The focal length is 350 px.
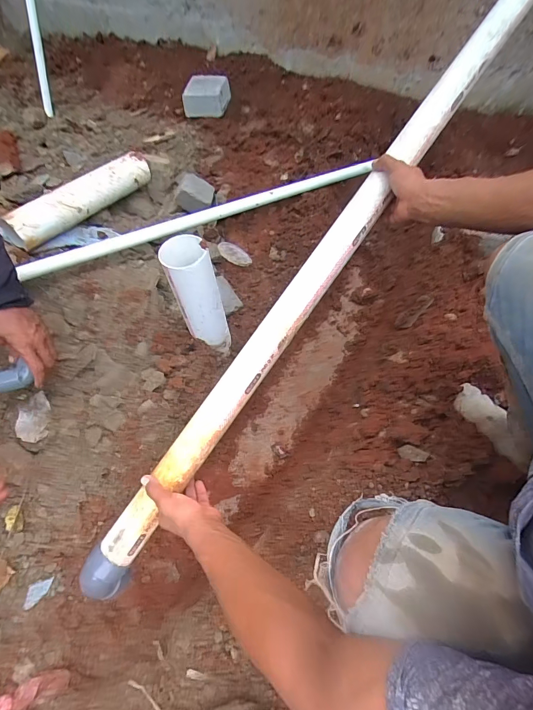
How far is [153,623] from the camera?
2.277 ft

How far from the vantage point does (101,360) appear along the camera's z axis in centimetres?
76.4

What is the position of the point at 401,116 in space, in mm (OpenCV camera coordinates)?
(577, -1016, 1568)

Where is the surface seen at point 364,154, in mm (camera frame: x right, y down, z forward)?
(368, -749, 1370)

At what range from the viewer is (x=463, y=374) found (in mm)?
748

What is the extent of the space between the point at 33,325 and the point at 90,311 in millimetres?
226

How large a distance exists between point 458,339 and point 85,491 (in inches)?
33.98

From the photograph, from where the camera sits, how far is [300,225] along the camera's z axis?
108.3 centimetres

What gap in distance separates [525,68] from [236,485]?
174.9 cm

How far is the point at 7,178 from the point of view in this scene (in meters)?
1.097

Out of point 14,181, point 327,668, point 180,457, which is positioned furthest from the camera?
point 14,181

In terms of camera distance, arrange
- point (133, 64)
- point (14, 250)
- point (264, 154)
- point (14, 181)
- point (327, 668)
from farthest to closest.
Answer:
point (133, 64)
point (264, 154)
point (14, 181)
point (14, 250)
point (327, 668)

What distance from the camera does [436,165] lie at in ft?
4.764

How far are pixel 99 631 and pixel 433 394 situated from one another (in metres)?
0.835

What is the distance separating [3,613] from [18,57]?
8.530 feet

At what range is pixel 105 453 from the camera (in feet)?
2.378

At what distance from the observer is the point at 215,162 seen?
1.331m

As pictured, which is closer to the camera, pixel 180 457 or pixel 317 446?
pixel 180 457

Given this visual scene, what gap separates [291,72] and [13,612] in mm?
2196

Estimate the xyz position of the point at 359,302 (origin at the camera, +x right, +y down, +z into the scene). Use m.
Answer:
(0.314, -0.169, 1.194)

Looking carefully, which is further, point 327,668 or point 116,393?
point 116,393

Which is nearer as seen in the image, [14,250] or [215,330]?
[215,330]

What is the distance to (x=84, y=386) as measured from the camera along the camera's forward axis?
0.770 metres
